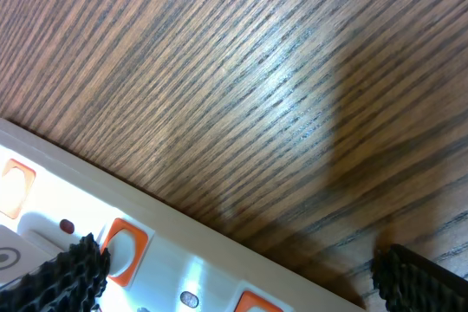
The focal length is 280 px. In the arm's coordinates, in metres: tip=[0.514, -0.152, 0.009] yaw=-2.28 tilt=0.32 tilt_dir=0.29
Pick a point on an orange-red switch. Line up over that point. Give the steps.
Orange-red switch: at (120, 248)
Where the gripper would land: (259, 234)
Gap right in the image: about -0.047 m
Gap up in the image: about -0.001 m
Image right, in the arm's axes = (cos(yaw), sin(yaw)) = (cos(-2.28), sin(-2.28)) = (-0.651, -0.759)
Image up, in the arm's axes = (-sin(yaw), cos(yaw)) = (0.759, -0.651)
Move = gap right * image right + gap up * image up = -0.047 * (-0.651, -0.759) + (-0.001) * (0.759, -0.651) = (0.030, 0.036) m
Goal = tip + move = (0.514, -0.152) + (0.030, 0.036) = (0.544, -0.116) m
Distance to move = sqrt(0.030^2 + 0.036^2) = 0.047 m
Lined up before the move (within 0.02 m)? 0.047 >= 0.02, so no
